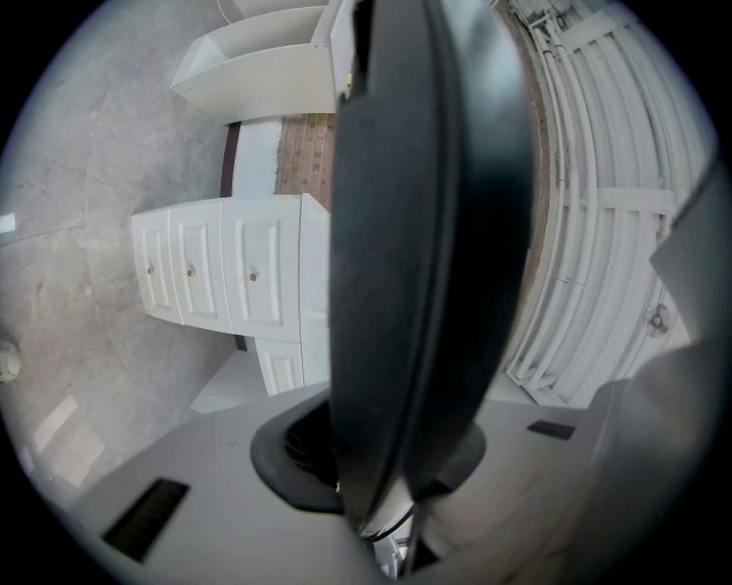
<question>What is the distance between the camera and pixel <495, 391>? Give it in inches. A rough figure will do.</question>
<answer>~48 inches.</answer>
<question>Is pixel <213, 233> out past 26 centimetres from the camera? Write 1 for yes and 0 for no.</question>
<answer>1</answer>
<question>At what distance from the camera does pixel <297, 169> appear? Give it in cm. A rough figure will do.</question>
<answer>~81 centimetres.</answer>
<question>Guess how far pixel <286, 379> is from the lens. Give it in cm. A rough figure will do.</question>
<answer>~49 centimetres.</answer>
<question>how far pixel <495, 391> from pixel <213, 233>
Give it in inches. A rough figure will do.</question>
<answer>~83 inches.</answer>
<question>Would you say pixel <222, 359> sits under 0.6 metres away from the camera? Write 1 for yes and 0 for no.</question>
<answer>0</answer>
